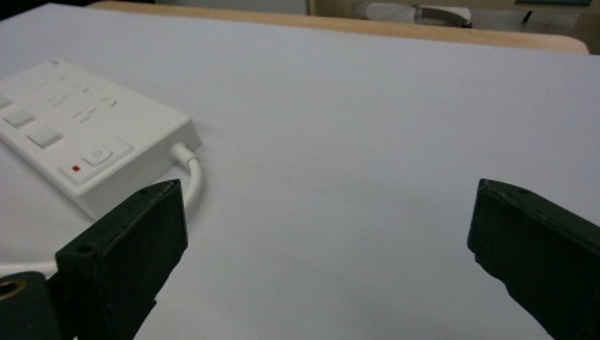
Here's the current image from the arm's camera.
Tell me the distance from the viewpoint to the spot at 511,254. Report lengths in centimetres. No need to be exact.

8 centimetres

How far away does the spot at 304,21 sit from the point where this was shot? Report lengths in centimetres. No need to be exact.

44 centimetres

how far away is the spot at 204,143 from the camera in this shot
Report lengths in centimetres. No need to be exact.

23 centimetres

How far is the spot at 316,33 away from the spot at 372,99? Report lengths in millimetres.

152 millimetres

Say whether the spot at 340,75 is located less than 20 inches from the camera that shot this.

Yes

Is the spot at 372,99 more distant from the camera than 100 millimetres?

Yes

